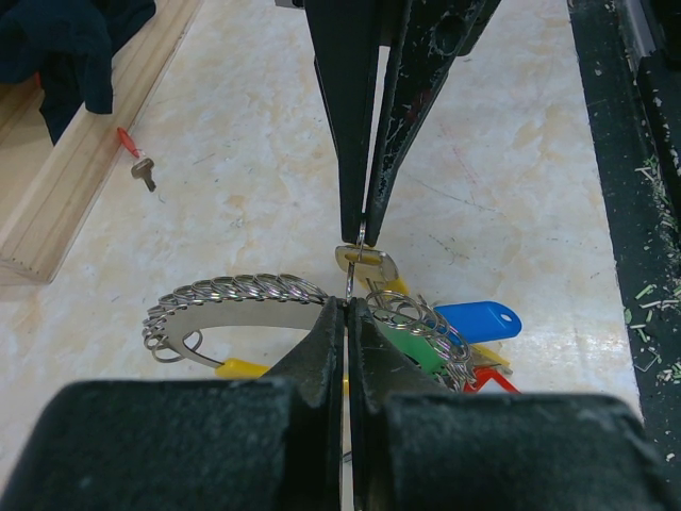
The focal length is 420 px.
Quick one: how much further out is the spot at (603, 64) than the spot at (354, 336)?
~23.0 centimetres.
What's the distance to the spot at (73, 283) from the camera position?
~36.2 centimetres.
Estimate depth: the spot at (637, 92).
~31.2 centimetres.
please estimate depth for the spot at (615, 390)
~20.5 centimetres.
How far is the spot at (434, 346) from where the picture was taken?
~15.2 centimetres.
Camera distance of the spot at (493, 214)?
~27.7 centimetres.
